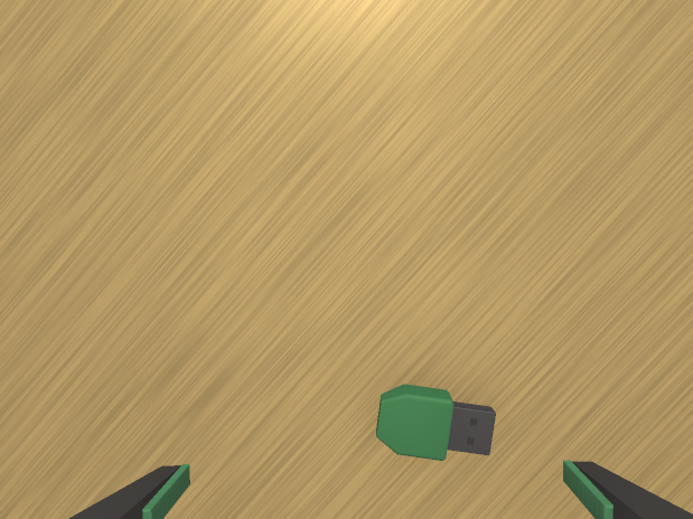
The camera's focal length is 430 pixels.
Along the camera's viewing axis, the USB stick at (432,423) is 113 millimeters out.
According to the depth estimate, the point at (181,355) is 126 millimeters from the camera.
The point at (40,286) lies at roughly 127 millimeters from the camera.
